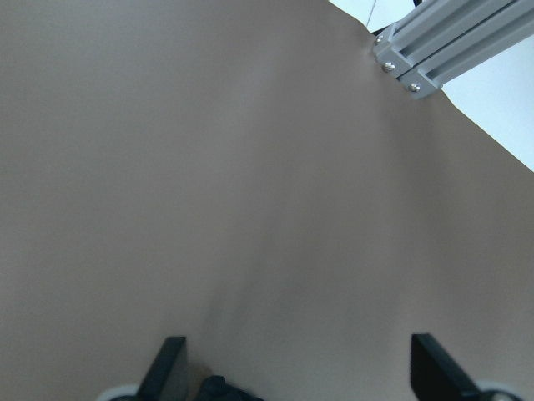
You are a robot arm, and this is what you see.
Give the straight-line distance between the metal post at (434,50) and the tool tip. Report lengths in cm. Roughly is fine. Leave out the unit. 27
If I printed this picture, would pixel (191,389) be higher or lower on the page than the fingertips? lower
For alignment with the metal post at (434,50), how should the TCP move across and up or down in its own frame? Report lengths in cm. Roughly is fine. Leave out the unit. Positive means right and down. 12, -16
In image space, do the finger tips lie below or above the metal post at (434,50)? below
